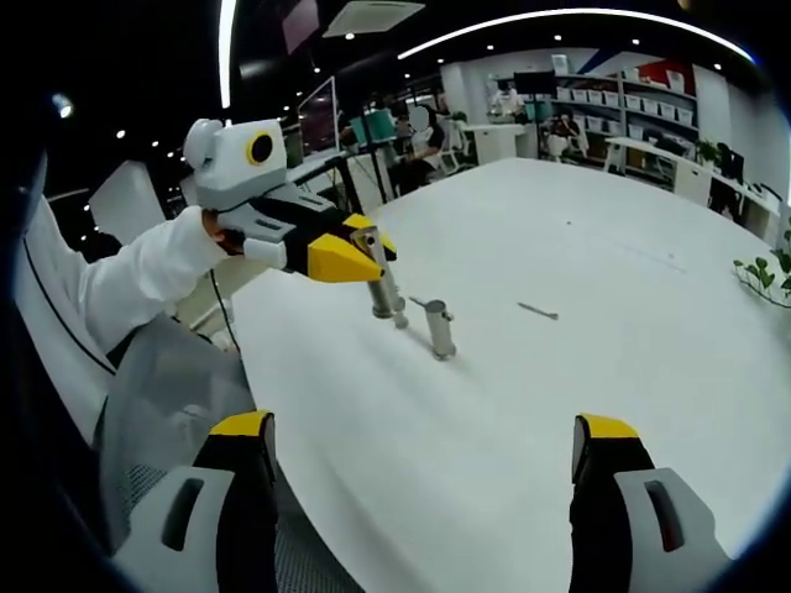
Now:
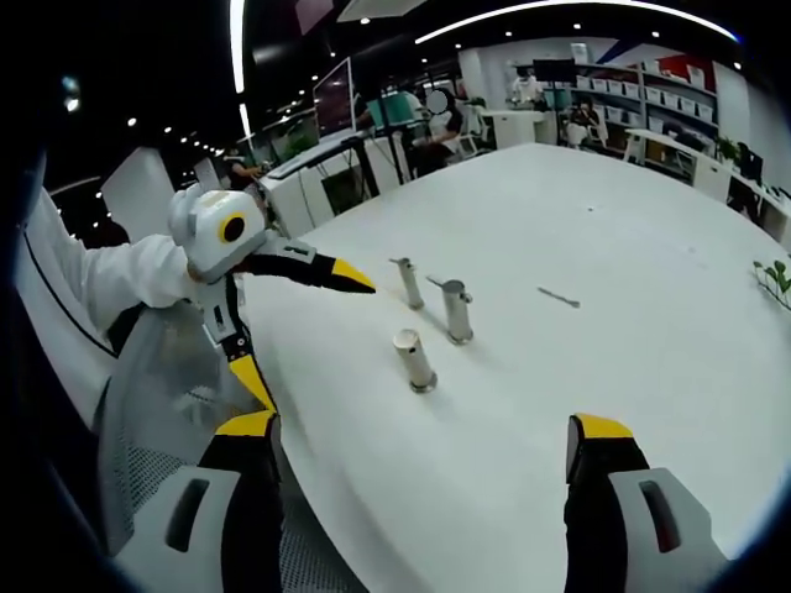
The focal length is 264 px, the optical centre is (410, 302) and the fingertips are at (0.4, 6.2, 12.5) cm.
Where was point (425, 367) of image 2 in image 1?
[413, 382]
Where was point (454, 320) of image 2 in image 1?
[437, 338]
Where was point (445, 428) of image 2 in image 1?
[434, 438]
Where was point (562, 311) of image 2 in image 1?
[543, 324]
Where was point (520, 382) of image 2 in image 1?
[504, 394]
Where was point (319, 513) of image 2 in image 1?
[315, 520]
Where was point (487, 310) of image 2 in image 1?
[470, 327]
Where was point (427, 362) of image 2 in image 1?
[413, 378]
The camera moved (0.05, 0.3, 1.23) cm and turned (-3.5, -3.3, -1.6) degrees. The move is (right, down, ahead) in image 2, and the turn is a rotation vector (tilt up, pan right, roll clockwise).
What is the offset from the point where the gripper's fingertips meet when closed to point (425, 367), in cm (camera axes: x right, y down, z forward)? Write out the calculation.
Match in image 1: (413, 382)
Lens distortion: small
Corrected for the turn = (413, 382) rotated by (3.5, 3.3, 1.6) degrees = (426, 365)
Disparity in y = 365 - 367 = -2 px, too small to triangulate
Depth ≈ 20.9 cm
Right of the camera = (x - centre x) · depth / focal length = (425 - 410) · 20.9 / 264 = 1.2 cm
Down from the camera = (y - centre y) · depth / focal length = (367 - 302) · 20.9 / 264 = 5.1 cm
From the fingertips = (right, down, depth) - fingertips = (1.2, 5.1, 20.9) - (0.4, 6.2, 12.5) = (0.8, -1.1, 8.4) cm
Between the fingers? no
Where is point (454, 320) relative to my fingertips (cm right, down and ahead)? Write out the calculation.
Match in image 1: (437, 338)
Lens distortion: small
Corrected for the turn = (437, 338) rotated by (3.5, 3.3, 1.6) degrees = (451, 323)
Disparity in x = 451 - 454 = -3 px, too small to triangulate
Depth ≈ 23.4 cm
Right of the camera = (x - centre x) · depth / focal length = (454 - 410) · 23.4 / 264 = 3.9 cm
Down from the camera = (y - centre y) · depth / focal length = (320 - 302) · 23.4 / 264 = 1.6 cm
From the fingertips = (right, down, depth) - fingertips = (3.9, 1.6, 23.4) - (0.4, 6.2, 12.5) = (3.5, -4.6, 10.9) cm
Between the fingers? no
